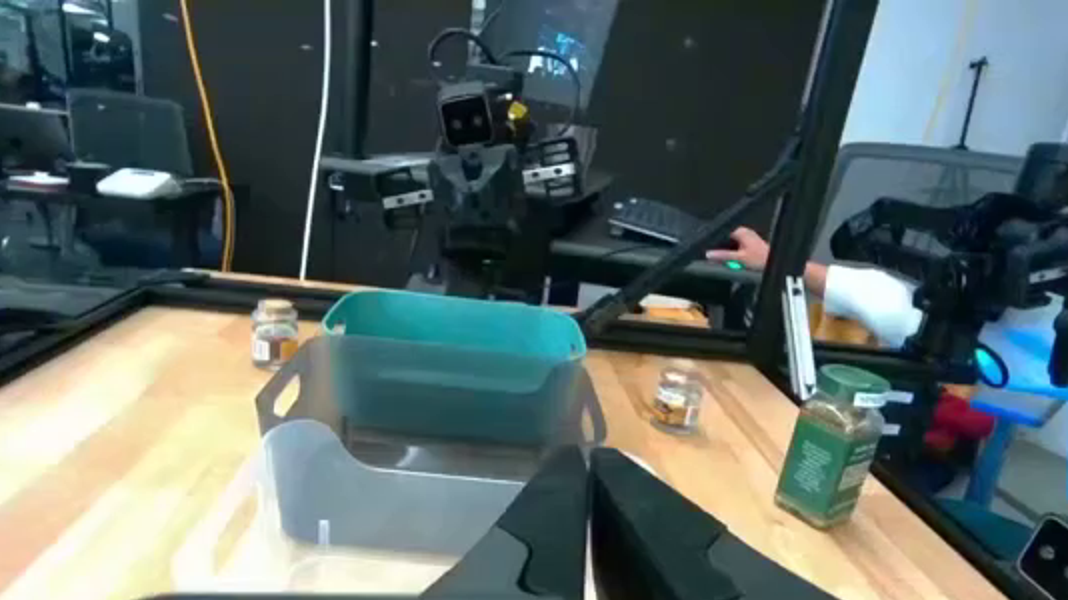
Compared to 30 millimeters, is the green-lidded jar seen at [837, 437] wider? yes
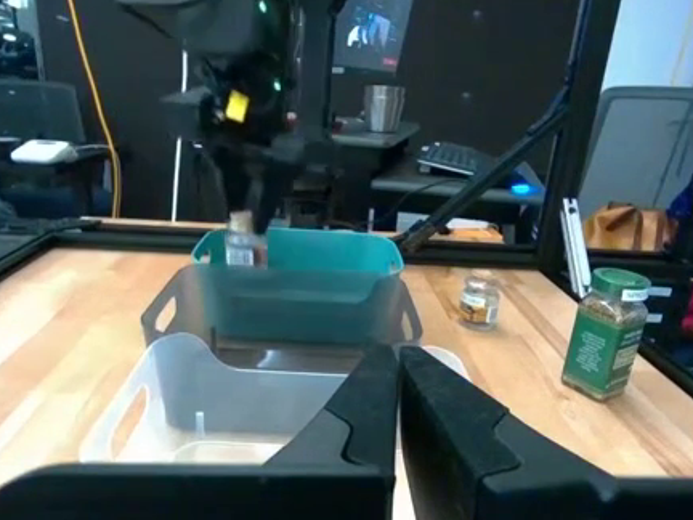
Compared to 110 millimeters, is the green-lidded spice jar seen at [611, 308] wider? no
